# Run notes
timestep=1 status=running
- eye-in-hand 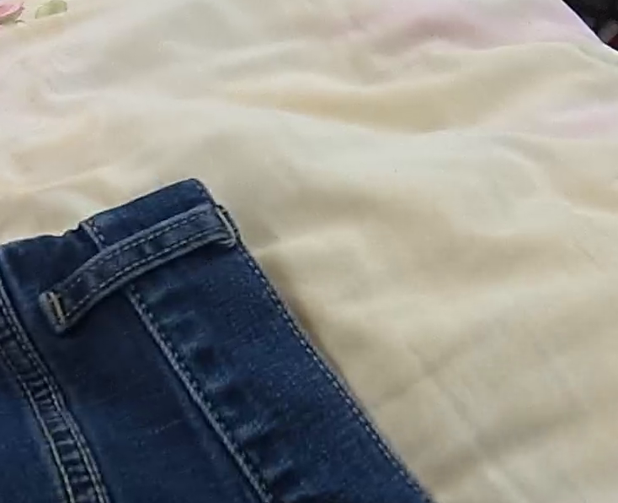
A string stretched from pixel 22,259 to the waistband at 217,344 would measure 2.5 inches.
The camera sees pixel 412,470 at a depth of 5.7 inches.
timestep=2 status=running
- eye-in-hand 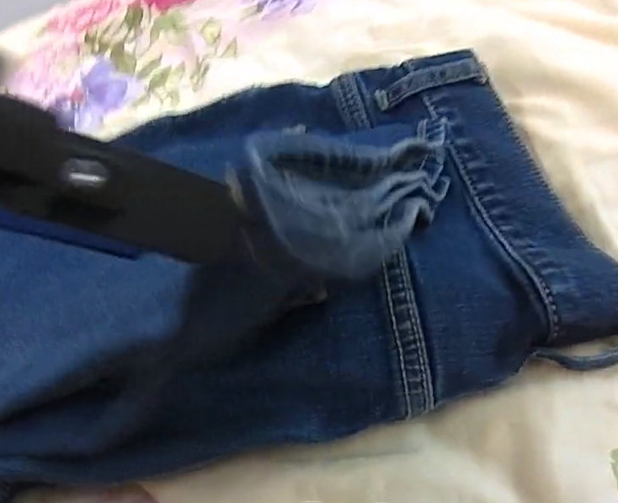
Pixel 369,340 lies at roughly 9.3 inches from the camera.
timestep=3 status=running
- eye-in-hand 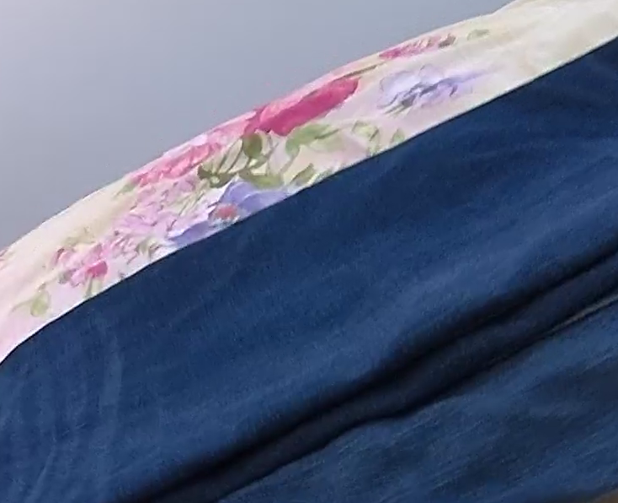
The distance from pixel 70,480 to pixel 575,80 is 13.9 inches.
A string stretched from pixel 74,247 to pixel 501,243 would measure 17.6 inches.
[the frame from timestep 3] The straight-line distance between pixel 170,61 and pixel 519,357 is 68.0 inches.
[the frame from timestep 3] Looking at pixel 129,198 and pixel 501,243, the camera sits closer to pixel 501,243.
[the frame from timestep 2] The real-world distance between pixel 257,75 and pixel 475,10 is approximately 6.3 inches.
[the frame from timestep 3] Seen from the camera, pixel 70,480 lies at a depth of 10.4 inches.
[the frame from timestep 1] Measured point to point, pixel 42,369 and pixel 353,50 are 9.0 inches apart.
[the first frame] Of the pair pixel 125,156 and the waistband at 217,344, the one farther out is pixel 125,156.
